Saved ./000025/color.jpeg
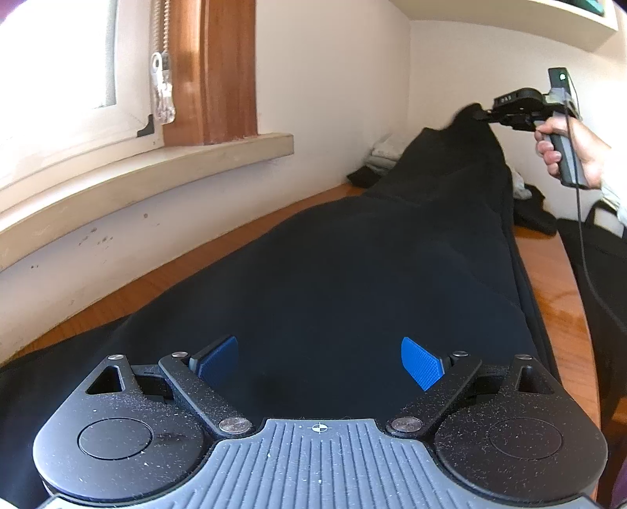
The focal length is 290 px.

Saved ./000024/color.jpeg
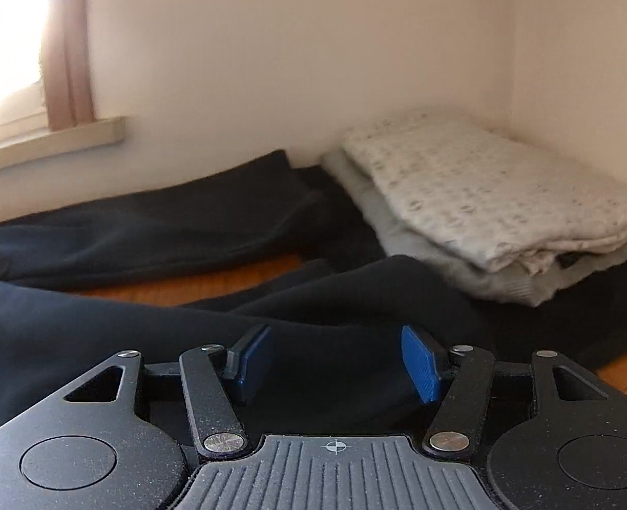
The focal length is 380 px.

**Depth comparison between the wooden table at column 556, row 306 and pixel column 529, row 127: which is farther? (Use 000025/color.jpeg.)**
pixel column 529, row 127

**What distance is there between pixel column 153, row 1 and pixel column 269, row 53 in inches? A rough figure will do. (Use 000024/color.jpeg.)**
7 inches

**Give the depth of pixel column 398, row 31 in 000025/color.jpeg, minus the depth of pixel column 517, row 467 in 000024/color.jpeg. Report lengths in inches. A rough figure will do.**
19 inches

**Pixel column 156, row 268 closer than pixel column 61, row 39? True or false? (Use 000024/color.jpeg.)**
true

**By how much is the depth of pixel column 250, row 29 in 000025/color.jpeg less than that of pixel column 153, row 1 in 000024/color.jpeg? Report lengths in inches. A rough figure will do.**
5 inches

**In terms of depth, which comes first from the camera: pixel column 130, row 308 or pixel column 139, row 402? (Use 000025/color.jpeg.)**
pixel column 139, row 402

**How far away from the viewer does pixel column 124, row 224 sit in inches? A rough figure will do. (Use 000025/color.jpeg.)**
9 inches

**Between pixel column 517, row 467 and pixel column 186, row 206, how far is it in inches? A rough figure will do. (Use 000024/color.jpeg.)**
15 inches

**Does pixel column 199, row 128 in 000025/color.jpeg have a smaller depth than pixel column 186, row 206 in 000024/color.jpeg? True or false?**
true

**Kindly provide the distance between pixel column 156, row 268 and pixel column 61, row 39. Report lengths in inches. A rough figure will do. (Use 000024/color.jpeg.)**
13 inches

